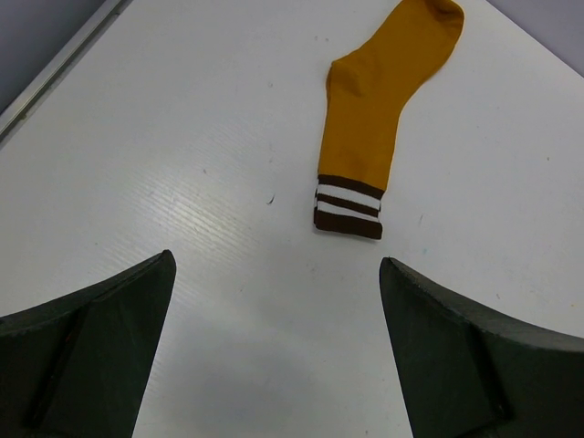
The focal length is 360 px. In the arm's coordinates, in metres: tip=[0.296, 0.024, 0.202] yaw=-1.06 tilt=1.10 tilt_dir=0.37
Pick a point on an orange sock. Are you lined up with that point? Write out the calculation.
Orange sock: pixel (379, 109)
Going straight down, the gripper lands at: (229, 278)
Offset right in the picture ~ 0.151 m
Offset up in the picture ~ 0.183 m
Picture right, in the arm's axes = (cos(yaw), sin(yaw)) = (cos(-1.06), sin(-1.06)) = (0.489, -0.872)
Picture up, in the arm's axes = (-sin(yaw), cos(yaw)) = (0.872, 0.489)
Move = offset right * picture right + offset up * picture up = 0.151 * (0.489, -0.872) + 0.183 * (0.872, 0.489) = (0.233, -0.042) m
Goal = tip + move = (0.296, 0.024) + (0.233, -0.042) = (0.529, -0.018) m
Distance to move = sqrt(0.233**2 + (-0.042)**2) = 0.237 m
Lined up (within 0.02 m)? 0.237 >= 0.02, so no
